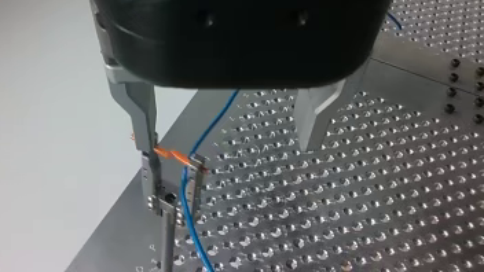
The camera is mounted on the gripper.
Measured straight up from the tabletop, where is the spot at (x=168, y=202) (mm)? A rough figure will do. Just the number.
127
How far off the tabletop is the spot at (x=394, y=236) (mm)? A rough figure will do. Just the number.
0
